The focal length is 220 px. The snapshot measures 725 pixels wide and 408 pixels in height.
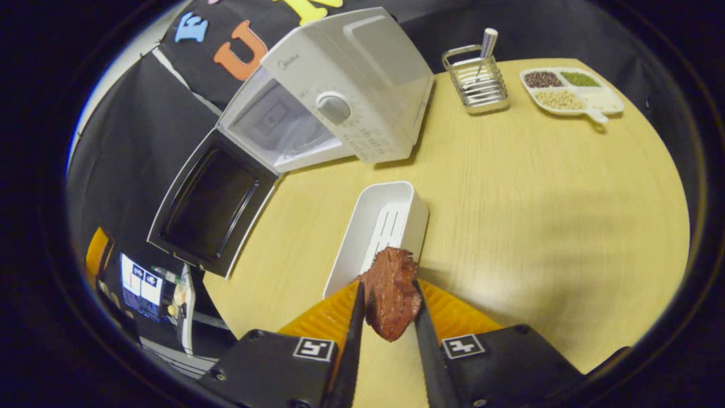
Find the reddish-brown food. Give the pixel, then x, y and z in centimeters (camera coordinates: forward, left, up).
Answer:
(390, 292), at (11.3, -1.5, -5.8)

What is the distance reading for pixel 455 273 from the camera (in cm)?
18.2

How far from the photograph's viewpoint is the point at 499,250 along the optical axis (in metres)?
0.169

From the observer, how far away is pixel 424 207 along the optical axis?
0.213 m

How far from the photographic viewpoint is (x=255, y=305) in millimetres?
331

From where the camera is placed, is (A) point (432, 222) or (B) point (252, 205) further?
(B) point (252, 205)

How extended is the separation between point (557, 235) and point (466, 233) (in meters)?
0.099

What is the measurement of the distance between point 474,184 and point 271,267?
1.208ft

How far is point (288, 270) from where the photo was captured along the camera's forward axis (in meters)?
0.326

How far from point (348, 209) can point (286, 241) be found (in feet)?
0.496

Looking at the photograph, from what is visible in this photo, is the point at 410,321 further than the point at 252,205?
No

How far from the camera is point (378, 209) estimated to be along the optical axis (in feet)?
0.849

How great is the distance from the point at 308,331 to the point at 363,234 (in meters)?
0.164

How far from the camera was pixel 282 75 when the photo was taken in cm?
19.9

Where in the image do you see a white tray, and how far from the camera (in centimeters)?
[375,229], 25.3 centimeters

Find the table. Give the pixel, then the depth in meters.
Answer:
[548,209], 0.154 meters

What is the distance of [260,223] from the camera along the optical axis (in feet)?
1.604

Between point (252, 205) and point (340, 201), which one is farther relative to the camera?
point (252, 205)

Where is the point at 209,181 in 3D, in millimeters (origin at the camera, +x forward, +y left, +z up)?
(410, 366, 58)

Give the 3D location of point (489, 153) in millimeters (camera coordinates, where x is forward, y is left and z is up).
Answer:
(230, -160, 73)
